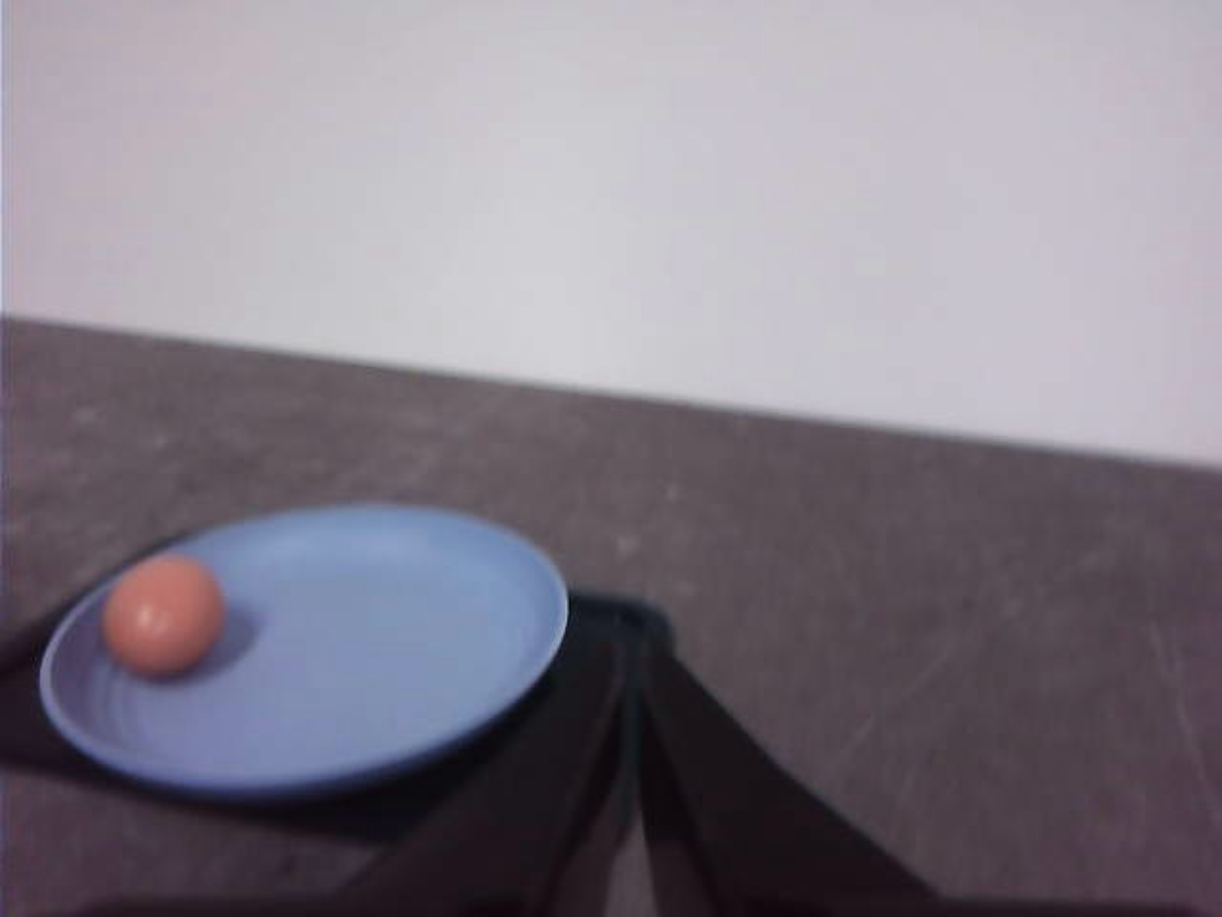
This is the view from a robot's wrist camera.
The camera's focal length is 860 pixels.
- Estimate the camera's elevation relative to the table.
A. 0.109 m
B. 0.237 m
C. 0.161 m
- B.
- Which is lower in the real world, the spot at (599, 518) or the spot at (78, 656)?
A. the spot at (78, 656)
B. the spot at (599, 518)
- B.
